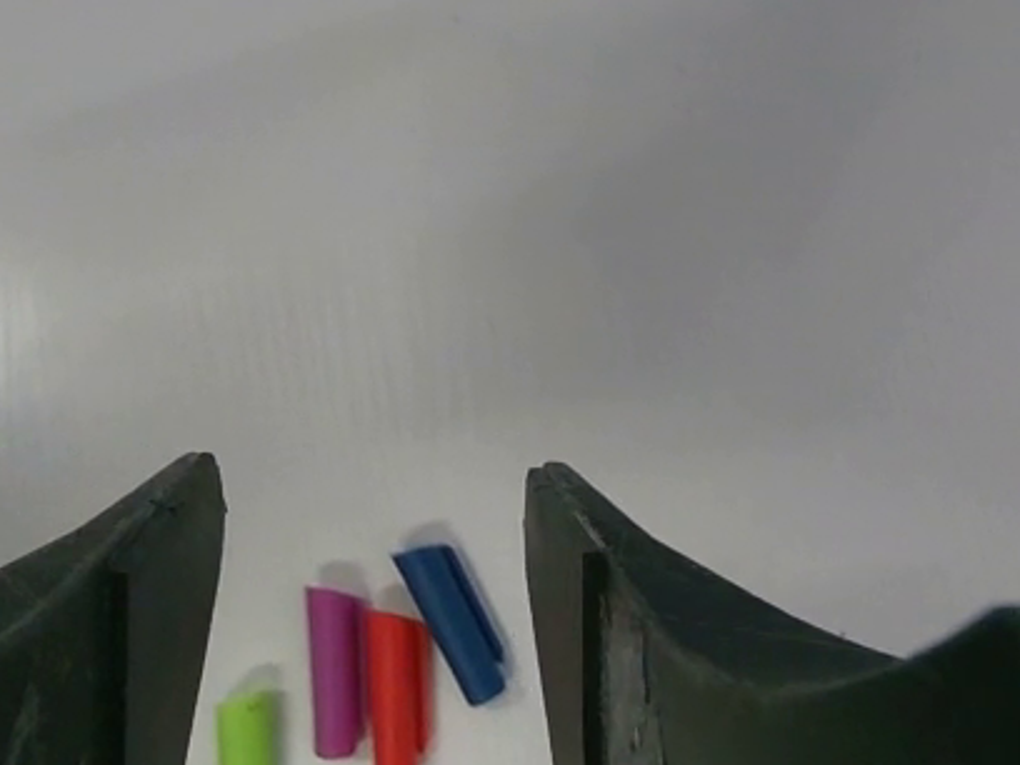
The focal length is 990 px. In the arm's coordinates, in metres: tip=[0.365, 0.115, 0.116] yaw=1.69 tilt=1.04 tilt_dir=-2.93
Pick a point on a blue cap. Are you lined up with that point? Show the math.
Blue cap: at (433, 573)
Spot straight below the gripper: (467, 485)
Offset right in the image ~ -0.008 m
Offset up in the image ~ -0.022 m
Image right, in the arm's axes = (cos(yaw), sin(yaw)) = (cos(1.69), sin(1.69)) = (-0.119, 0.993)
Image up, in the arm's axes = (-sin(yaw), cos(yaw)) = (-0.993, -0.119)
Move = offset right * image right + offset up * image up = -0.008 * (-0.119, 0.993) + (-0.022) * (-0.993, -0.119) = (0.023, -0.005) m
Goal = tip + move = (0.365, 0.115) + (0.023, -0.005) = (0.388, 0.110) m
Distance to move = sqrt(0.023**2 + (-0.005)**2) = 0.024 m
Lined up (within 0.02 m)? 0.024 >= 0.02, so no
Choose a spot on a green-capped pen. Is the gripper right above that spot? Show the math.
Green-capped pen: at (246, 718)
Spot straight below the gripper: (467, 485)
Offset right in the image ~ -0.054 m
Offset up in the image ~ -0.058 m
Image right, in the arm's axes = (cos(yaw), sin(yaw)) = (cos(1.69), sin(1.69)) = (-0.119, 0.993)
Image up, in the arm's axes = (-sin(yaw), cos(yaw)) = (-0.993, -0.119)
Move = offset right * image right + offset up * image up = -0.054 * (-0.119, 0.993) + (-0.058) * (-0.993, -0.119) = (0.064, -0.047) m
Goal = tip + move = (0.365, 0.115) + (0.064, -0.047) = (0.429, 0.068) m
Distance to move = sqrt(0.064**2 + (-0.047)**2) = 0.079 m
Lined up (within 0.02 m)? 0.079 >= 0.02, so no
